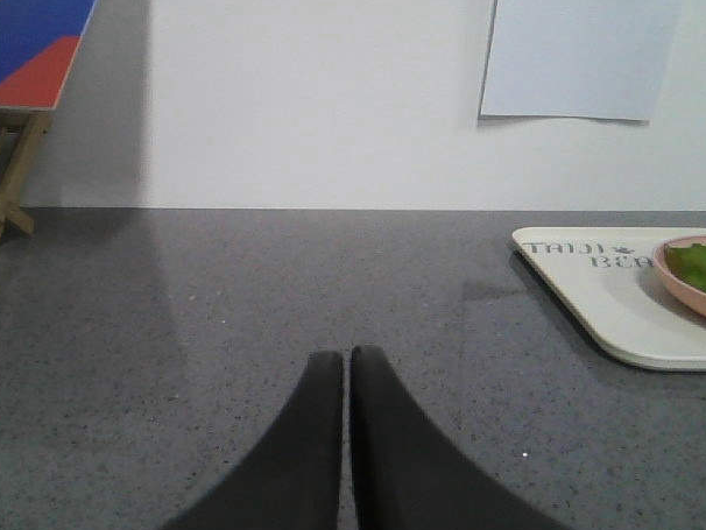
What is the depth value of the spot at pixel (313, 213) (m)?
The spot at pixel (313, 213) sits about 0.702 m away.
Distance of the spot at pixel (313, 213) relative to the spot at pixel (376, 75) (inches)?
7.2 in
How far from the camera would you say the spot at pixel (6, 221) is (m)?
Roughly 0.619 m.
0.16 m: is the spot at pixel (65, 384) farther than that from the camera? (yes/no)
yes
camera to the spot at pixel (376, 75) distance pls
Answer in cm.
68.1 cm, roughly.
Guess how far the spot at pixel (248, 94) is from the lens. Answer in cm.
I'd say 68.5 cm.
